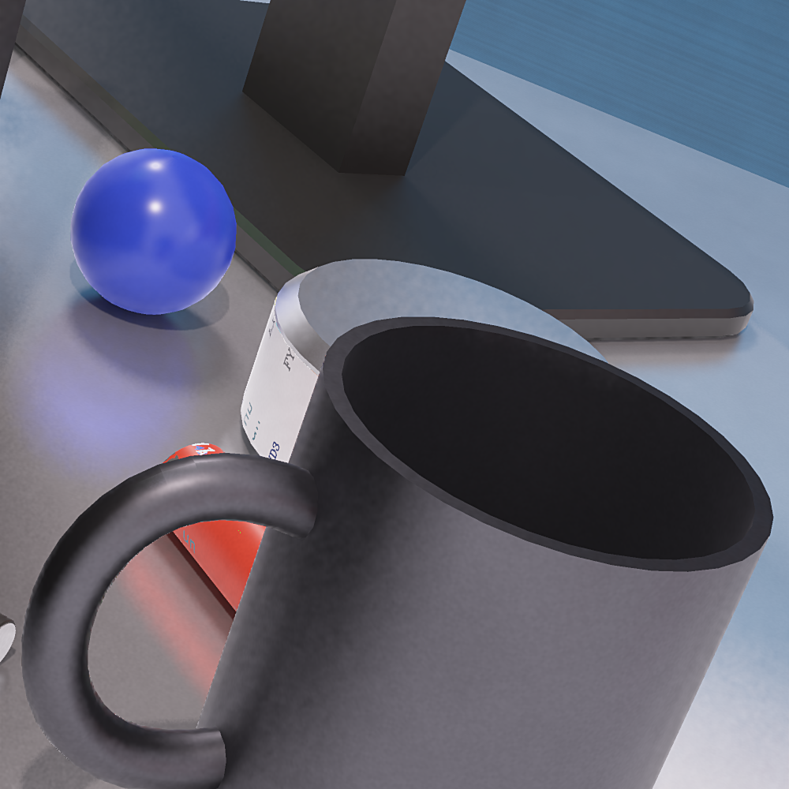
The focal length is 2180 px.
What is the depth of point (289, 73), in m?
0.650
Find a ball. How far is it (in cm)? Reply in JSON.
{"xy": [153, 231], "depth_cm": 50.6}
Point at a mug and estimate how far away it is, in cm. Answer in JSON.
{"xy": [429, 585], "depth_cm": 30.8}
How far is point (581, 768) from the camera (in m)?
0.322
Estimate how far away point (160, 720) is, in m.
0.387
